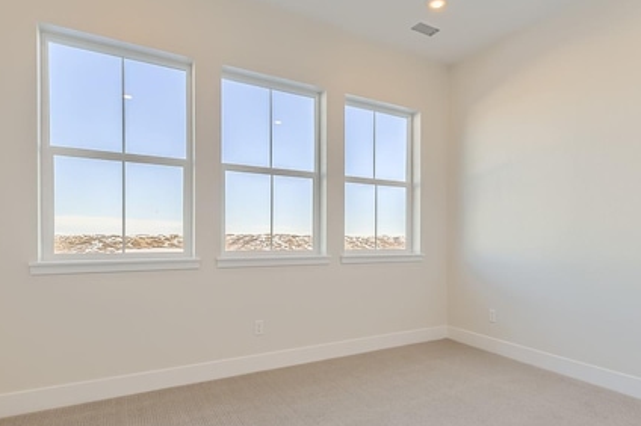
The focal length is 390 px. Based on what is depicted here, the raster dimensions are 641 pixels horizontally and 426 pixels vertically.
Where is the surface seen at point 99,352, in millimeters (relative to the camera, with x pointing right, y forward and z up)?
(-1447, 2715, -945)

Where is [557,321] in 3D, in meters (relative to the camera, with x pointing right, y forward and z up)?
(1.97, 2.93, -0.90)

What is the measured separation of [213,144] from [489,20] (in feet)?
8.29

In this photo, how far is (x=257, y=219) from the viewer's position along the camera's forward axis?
3340mm

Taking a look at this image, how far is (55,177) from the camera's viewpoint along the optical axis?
278 centimetres

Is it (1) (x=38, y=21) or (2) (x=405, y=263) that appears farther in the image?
(2) (x=405, y=263)

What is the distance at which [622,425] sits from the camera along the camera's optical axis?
1.98m

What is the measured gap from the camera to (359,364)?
10.6 ft

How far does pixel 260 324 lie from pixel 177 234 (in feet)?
3.11

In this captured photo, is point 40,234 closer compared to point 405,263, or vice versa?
point 40,234

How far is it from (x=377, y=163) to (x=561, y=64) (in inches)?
70.6

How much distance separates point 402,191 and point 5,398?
344cm

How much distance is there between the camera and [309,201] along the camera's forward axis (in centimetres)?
357

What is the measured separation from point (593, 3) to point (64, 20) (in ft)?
12.2

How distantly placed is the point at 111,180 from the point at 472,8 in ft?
9.99

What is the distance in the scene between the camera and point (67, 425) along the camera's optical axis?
232 centimetres

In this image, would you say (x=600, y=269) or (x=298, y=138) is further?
(x=298, y=138)

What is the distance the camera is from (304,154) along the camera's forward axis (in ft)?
11.7

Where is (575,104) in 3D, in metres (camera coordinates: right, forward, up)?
(2.05, 2.94, 0.86)

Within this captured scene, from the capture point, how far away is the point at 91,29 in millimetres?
2843

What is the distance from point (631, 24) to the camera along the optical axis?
8.57 ft
